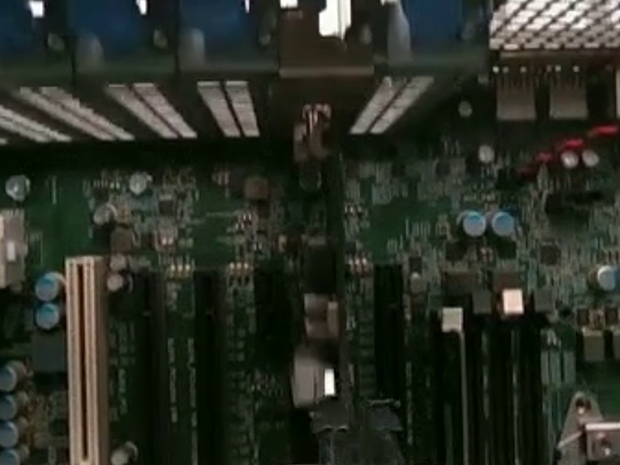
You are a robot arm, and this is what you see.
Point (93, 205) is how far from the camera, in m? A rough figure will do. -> 0.25 metres
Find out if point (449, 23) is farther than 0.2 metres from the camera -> no
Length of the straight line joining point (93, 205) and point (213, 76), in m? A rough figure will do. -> 0.12 metres
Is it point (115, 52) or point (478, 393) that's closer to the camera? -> point (115, 52)
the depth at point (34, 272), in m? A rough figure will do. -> 0.25 metres
